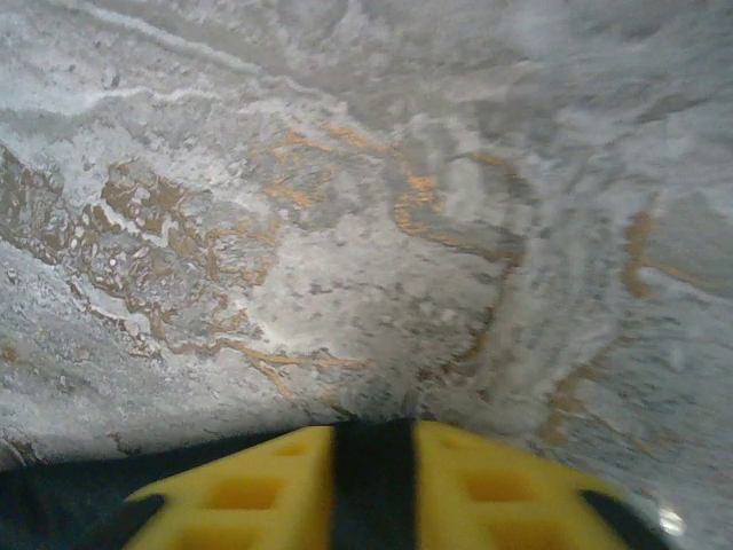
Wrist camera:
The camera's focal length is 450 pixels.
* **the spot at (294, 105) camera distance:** 85 mm
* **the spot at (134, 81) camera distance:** 97 mm
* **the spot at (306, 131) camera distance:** 86 mm
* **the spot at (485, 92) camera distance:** 73 mm
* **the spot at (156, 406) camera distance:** 123 mm
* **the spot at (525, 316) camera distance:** 80 mm
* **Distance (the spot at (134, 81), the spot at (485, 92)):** 75 mm
